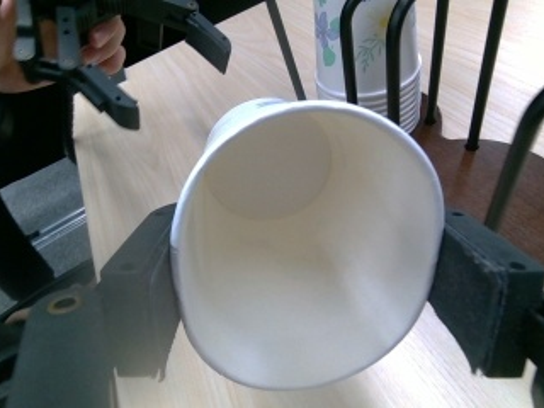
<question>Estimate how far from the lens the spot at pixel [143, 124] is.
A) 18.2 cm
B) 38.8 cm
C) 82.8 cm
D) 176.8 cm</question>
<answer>B) 38.8 cm</answer>
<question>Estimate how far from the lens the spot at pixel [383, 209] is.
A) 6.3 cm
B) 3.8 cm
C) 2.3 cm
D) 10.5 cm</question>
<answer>D) 10.5 cm</answer>
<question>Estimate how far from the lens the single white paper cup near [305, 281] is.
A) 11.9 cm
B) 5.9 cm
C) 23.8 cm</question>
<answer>A) 11.9 cm</answer>
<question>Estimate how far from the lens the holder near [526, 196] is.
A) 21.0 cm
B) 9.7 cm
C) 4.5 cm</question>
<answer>A) 21.0 cm</answer>
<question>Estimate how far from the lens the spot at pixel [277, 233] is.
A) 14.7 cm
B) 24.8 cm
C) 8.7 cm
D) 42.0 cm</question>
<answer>A) 14.7 cm</answer>
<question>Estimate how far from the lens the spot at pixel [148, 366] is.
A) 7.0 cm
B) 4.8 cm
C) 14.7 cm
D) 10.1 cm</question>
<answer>A) 7.0 cm</answer>
